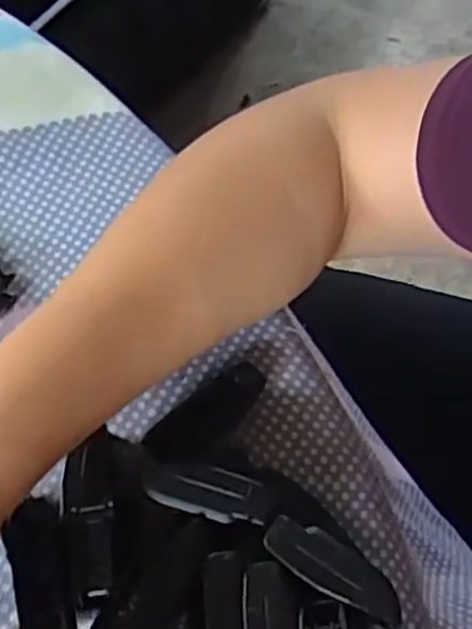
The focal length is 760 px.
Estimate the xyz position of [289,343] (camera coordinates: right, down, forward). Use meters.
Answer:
(0.024, 0.013, 0.337)

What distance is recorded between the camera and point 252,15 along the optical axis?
1.581 m

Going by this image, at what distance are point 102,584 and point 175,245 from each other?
12.5 centimetres

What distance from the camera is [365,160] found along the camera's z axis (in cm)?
32.3

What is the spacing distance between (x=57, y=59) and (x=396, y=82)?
0.195 meters

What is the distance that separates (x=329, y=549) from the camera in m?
0.261

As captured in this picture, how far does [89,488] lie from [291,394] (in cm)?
9.3

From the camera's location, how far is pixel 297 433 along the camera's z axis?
317 millimetres

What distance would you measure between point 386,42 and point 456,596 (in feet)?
4.423

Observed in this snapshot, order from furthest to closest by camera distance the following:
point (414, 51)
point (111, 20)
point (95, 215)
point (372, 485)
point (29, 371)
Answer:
point (414, 51), point (111, 20), point (95, 215), point (372, 485), point (29, 371)

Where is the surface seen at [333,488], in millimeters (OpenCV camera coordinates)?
(40, 72, 304)

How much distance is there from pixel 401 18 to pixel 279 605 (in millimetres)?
1519

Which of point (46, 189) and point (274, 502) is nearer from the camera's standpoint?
point (274, 502)

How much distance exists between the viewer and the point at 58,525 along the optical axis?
27.7 centimetres

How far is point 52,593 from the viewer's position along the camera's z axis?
10.52 inches

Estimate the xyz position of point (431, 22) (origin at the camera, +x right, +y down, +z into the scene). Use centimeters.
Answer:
(40.2, -59.4, 157.2)

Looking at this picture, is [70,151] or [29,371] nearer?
[29,371]

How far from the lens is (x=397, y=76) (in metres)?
0.330

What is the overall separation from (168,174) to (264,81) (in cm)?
127.1

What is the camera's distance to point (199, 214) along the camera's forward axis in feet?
0.957

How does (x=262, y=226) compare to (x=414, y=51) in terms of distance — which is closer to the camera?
(x=262, y=226)

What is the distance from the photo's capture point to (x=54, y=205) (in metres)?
0.387

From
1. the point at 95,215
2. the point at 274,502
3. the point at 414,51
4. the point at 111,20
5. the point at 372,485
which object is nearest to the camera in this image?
the point at 274,502
